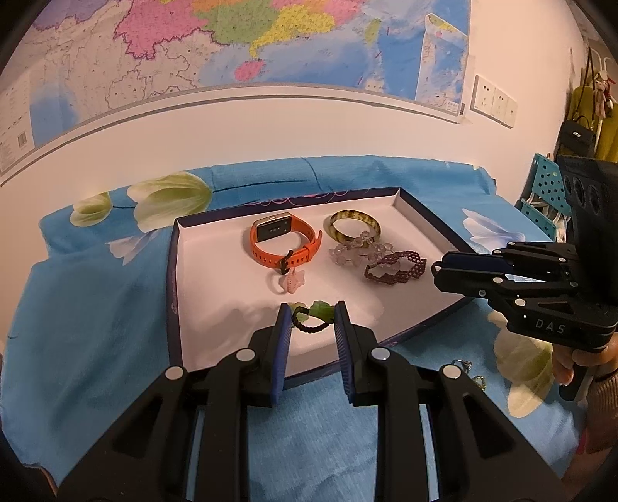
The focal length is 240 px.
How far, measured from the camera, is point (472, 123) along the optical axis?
0.39 meters

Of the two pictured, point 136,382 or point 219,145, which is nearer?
point 136,382

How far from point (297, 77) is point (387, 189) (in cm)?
20.0

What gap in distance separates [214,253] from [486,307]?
0.29 metres

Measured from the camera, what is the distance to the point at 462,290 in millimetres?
139

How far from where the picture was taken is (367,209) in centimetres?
31.3

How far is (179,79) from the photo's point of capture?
0.20 metres

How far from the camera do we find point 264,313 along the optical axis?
18.3 centimetres

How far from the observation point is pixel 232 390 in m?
0.06

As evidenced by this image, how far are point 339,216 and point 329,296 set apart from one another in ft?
0.39

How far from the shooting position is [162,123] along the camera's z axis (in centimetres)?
23.0

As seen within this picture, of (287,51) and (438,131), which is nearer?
(287,51)

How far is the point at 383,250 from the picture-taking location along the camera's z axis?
0.24 metres

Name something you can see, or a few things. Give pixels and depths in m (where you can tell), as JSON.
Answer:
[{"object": "dark maroon beaded bracelet", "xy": [396, 267]}, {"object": "orange watch", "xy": [284, 243], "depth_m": 0.247}, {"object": "shallow white-lined box", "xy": [182, 278], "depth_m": 0.197}, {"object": "mottled bangle", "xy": [356, 227]}, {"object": "clear bead bracelet", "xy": [357, 251]}, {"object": "pink ring", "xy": [291, 281]}]

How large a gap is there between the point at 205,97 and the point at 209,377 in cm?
30.2

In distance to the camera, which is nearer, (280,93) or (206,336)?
(206,336)

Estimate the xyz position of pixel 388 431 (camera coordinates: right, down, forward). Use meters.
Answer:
(0.020, 0.047, 0.046)

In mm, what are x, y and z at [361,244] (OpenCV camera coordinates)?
(53, -5, 246)
